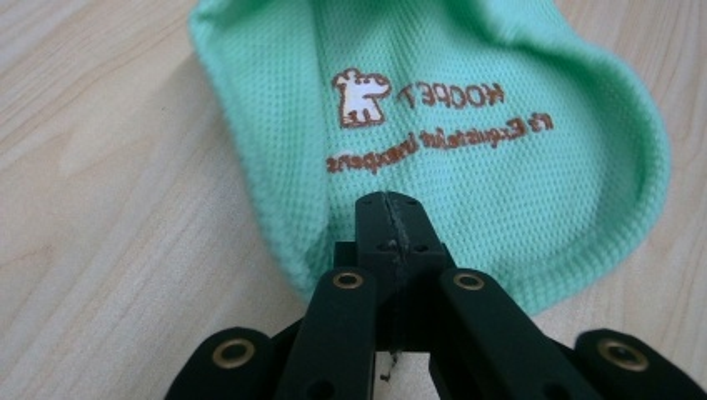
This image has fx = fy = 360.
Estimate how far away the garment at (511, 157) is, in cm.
11.3
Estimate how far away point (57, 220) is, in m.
0.105
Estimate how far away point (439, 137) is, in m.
0.107
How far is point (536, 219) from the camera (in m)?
0.102
